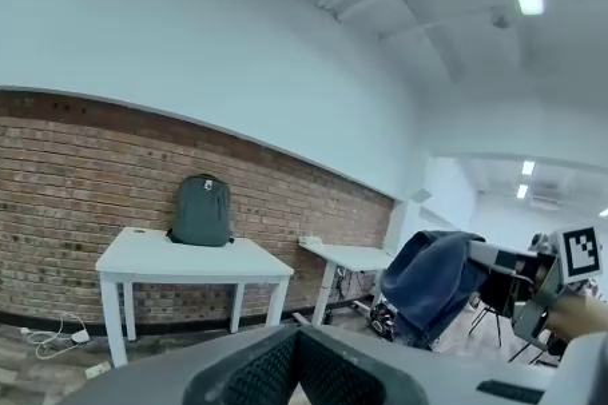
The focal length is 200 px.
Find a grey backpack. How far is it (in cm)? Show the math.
Position in the image: (202, 218)
Opposite edges: (177, 208), (229, 211)
Size in the image = √((229 − 177)² + (211 − 208)²) = 52 px
True size ≈ 27.6 cm
Depth = focal length × true size / size in the image = 200 × 27.6 / 52 = 106.2 cm
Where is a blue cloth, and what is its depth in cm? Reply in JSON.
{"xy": [430, 280], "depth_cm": 25.1}
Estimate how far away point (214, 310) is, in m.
1.387
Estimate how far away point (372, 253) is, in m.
1.920
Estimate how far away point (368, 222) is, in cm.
220.6
